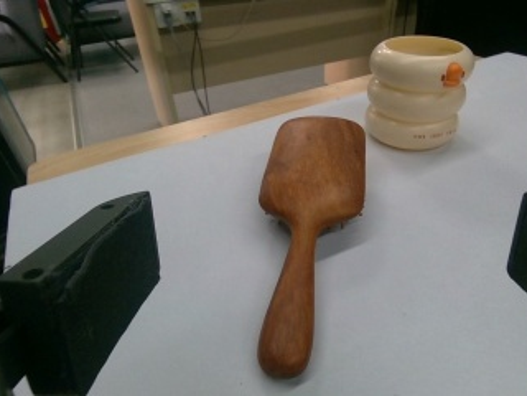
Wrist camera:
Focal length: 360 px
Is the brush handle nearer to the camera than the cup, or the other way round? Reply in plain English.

The brush handle is closer to the camera.

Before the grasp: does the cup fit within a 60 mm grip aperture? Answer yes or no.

No

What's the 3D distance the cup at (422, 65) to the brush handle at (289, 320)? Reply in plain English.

My estimate is 265 mm.

